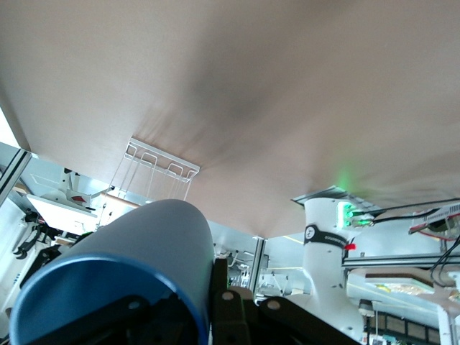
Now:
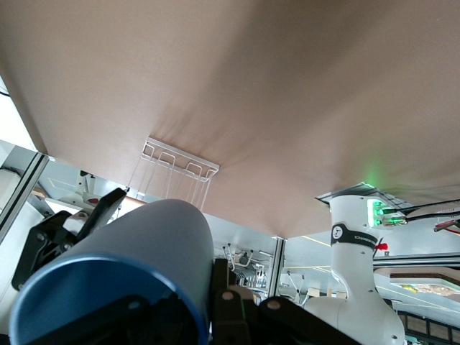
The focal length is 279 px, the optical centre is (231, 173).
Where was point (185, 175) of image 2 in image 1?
[166, 175]
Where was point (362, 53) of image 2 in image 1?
[324, 69]
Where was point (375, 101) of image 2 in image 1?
[339, 112]
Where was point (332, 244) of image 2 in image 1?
[305, 243]
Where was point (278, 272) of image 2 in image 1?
[257, 272]
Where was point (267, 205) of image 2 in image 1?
[246, 205]
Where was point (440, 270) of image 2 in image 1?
[410, 270]
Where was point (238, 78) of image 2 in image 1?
[214, 86]
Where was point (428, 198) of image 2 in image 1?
[393, 202]
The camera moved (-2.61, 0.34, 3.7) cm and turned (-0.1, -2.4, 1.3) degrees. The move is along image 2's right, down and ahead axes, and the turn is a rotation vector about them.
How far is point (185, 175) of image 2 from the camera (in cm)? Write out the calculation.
In image 1: (166, 175)
Lens distortion: small
Without the rotation = (166, 175) rotated by (0.1, 2.4, -1.3) degrees = (178, 176)
Disparity in x = 178 - 185 = -7 px, too small to triangulate
Estimated depth ~ 90.4 cm
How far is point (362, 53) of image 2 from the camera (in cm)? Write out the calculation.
In image 1: (324, 69)
Lens distortion: small
Without the rotation = (324, 69) rotated by (0.1, 2.4, -1.3) degrees = (335, 65)
Disparity in x = 335 - 362 = -27 px
Pixels from centre = 335 - 231 = 104 px
Depth = (focal length * move right - pixels from centre * move ahead) / disparity = (279 * (-2.61) - 104 * 3.7) / (-27) = (-728.19 - 384.8) / (-27) = -1112.99 / (-27) = 41.2 cm
